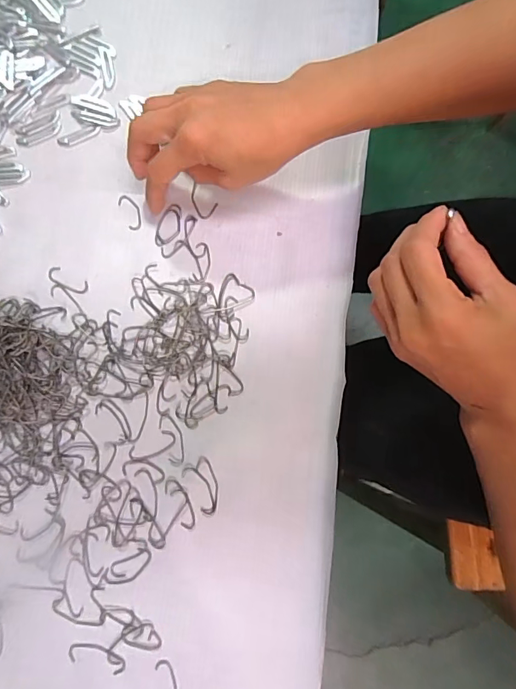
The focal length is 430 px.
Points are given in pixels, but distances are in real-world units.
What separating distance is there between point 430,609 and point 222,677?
2.946 feet

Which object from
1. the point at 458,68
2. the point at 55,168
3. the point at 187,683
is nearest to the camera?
the point at 458,68

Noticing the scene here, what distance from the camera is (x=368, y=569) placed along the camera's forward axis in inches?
40.28

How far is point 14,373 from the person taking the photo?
1.057 ft

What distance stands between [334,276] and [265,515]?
0.187 m

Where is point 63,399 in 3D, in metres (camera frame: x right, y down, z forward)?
(-0.151, 0.042, 0.328)

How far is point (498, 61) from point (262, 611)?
381 millimetres

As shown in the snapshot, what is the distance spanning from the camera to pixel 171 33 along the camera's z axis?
1.225ft

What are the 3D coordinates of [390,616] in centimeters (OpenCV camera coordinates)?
(29.0, 59.9, 102.2)

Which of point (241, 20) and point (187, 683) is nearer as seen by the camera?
point (187, 683)

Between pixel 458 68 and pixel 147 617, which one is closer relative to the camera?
pixel 458 68

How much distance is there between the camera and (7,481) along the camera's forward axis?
1.049 ft

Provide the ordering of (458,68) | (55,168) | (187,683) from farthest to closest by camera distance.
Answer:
(55,168)
(187,683)
(458,68)

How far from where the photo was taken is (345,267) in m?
0.344

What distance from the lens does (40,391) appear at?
0.325 meters

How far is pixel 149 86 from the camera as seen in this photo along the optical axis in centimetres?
36.5

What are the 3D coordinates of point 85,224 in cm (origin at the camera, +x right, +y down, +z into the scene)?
(-14.6, -10.1, 35.0)

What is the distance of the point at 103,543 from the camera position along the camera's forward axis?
0.319 metres

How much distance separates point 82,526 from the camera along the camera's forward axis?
1.046ft

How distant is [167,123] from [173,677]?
1.246 feet

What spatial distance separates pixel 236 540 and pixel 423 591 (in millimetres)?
900

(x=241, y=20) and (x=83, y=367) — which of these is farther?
(x=241, y=20)

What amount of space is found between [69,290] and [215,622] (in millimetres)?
270
